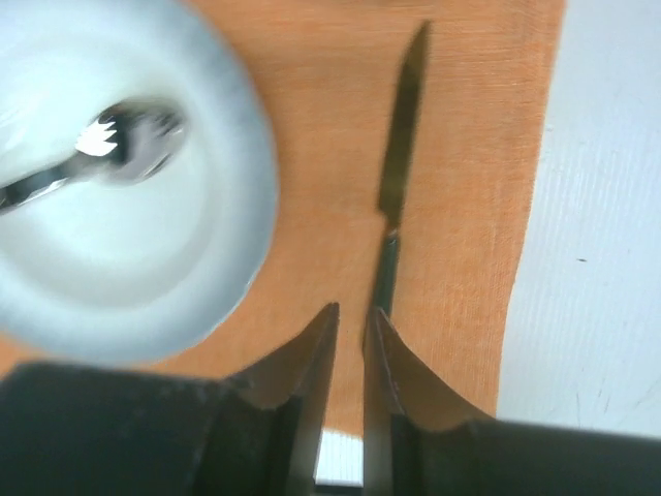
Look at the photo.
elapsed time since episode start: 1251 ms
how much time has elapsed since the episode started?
1251 ms
If you stretched a string from the surface at <560, 65> straight to the knife at <398, 155>, how long would it be (centimeters)? No need to be exact.
11 centimeters.
Which is farther from the spot the photo was taken from, the spoon at <114, 145> or the surface at <524, 267>?
The surface at <524, 267>.
Could you estimate how far the knife at <398, 155> is from the camera (centimeters)? No need to be exact.
23 centimeters.
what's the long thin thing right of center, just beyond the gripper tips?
a knife
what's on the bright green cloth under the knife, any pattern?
the cloth is orange, not green, no obvious pattern
In this image, is the plate at <222, 279> over 10 centimeters away from the camera? (yes/no)
Yes.
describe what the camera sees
A gripper is over an orange cloth on a white surface, with a knife on the cloth and a white plate holding a spoon at the left.
